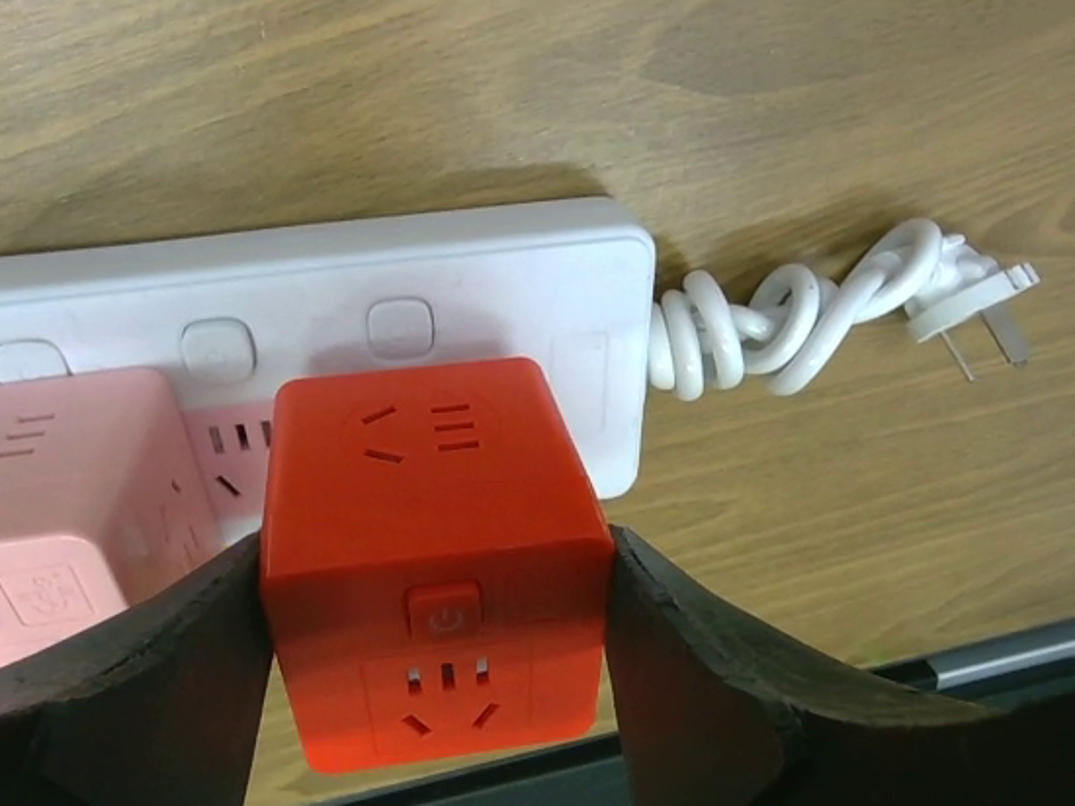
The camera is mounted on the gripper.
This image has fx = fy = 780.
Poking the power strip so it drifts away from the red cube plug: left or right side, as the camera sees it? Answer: Right.
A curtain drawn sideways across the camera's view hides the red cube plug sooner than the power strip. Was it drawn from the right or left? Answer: Right.
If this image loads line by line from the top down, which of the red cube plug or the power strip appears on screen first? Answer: The power strip.
